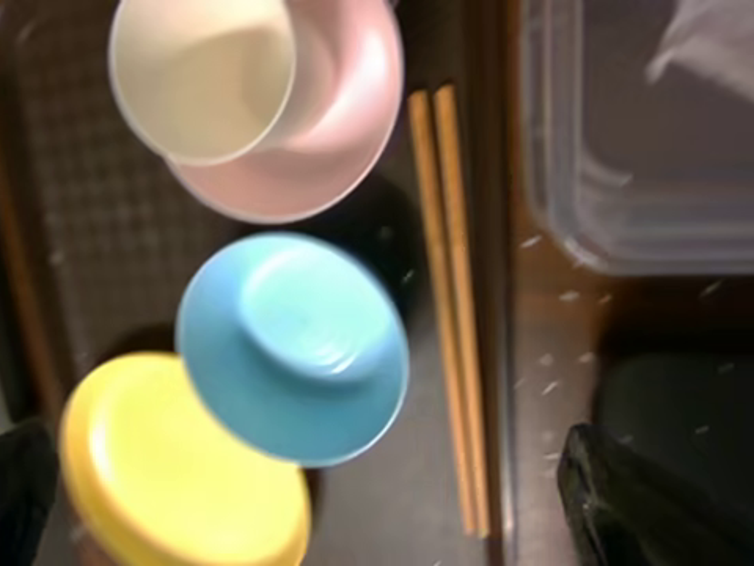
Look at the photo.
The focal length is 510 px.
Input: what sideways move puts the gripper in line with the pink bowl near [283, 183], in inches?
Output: 0.4in to the left.
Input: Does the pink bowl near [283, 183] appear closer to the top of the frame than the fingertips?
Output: Yes.
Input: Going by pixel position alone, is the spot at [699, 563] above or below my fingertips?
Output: Below.
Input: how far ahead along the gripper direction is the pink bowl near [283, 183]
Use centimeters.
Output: 18.5cm.
